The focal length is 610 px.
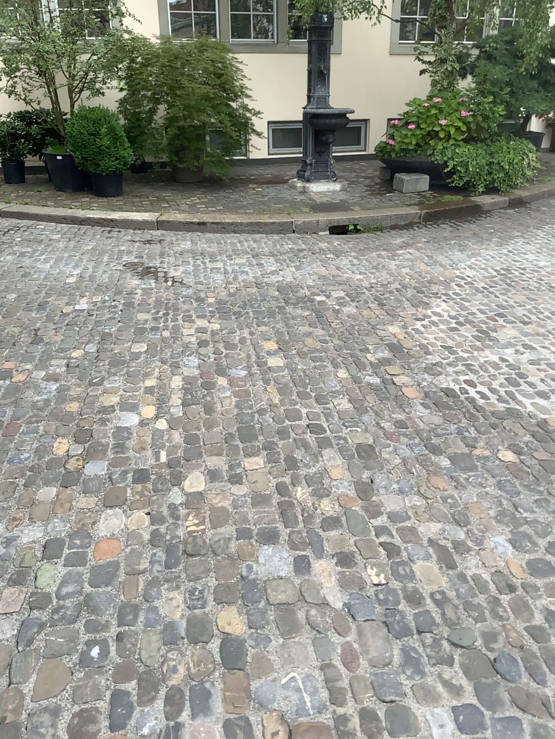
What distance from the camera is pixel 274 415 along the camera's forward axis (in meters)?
3.09

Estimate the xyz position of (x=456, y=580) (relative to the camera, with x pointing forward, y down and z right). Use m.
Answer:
(2.07, 0.74, 0.61)

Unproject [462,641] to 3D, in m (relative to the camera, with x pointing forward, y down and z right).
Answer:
(1.85, 0.84, 0.56)

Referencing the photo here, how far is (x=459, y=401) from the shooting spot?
10.5ft

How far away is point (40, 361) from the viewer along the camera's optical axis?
358 cm

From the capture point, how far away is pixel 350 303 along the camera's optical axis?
4.63 metres

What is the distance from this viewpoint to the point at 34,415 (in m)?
3.00

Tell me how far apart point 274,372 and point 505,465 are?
137 centimetres

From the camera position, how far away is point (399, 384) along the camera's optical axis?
11.1 feet

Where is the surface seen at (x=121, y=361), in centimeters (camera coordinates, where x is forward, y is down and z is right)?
(360, 0, -91)

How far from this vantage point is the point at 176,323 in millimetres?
4164

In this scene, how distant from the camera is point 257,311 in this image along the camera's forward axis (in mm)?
4426

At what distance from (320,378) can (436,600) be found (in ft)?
5.42

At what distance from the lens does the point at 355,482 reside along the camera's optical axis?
2582 millimetres

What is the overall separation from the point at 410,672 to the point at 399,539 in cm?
56

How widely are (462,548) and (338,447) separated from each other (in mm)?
785
